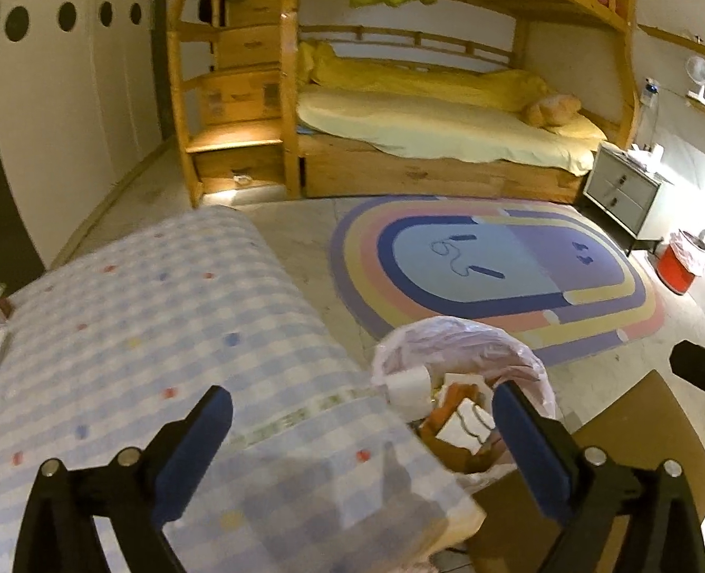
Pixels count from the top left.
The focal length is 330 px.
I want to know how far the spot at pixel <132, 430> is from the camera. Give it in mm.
Around 186 mm.
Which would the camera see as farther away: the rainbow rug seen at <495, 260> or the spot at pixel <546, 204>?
The spot at pixel <546, 204> sits farther back.
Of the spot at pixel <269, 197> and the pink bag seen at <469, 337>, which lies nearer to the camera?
the pink bag seen at <469, 337>
